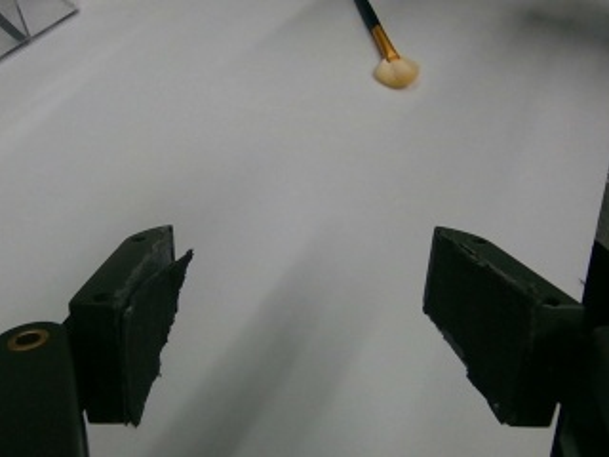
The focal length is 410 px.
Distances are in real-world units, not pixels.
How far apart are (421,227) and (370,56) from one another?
13.2cm

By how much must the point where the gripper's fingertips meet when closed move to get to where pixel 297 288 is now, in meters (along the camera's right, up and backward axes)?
(-0.002, -0.019, -0.067)

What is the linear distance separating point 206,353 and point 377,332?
0.07 m

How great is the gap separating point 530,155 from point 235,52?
0.621ft

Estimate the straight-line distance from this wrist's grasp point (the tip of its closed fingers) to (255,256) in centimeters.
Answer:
7.4

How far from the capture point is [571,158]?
0.27 metres

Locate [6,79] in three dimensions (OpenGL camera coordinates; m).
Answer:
(-0.160, 0.080, -0.206)

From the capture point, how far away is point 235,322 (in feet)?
0.55

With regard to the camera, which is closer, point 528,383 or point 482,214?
point 528,383

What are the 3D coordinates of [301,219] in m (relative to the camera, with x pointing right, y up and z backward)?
(-0.002, 0.004, -0.200)

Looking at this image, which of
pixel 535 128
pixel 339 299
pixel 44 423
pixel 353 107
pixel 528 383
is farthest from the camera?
pixel 535 128

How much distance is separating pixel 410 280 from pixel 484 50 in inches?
8.14

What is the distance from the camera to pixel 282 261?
186 millimetres

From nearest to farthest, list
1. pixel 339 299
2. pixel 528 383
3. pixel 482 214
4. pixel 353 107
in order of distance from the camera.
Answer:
pixel 528 383
pixel 339 299
pixel 482 214
pixel 353 107

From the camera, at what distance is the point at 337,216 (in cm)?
20.5

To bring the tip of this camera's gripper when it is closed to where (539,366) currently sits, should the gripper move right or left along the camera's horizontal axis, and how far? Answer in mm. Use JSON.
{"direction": "right", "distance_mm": 40}

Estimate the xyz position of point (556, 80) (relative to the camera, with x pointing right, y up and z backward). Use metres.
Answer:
(0.177, 0.104, -0.307)

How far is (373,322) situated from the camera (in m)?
0.18

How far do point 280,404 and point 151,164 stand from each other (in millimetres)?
126

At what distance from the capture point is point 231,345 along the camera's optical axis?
16.2 centimetres

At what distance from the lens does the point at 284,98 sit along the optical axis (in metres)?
0.24

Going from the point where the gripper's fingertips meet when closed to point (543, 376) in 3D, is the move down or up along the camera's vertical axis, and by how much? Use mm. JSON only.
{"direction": "down", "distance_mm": 17}

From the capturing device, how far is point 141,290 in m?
0.07

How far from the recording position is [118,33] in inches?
9.53

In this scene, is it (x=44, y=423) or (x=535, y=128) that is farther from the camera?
(x=535, y=128)

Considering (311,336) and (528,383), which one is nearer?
(528,383)
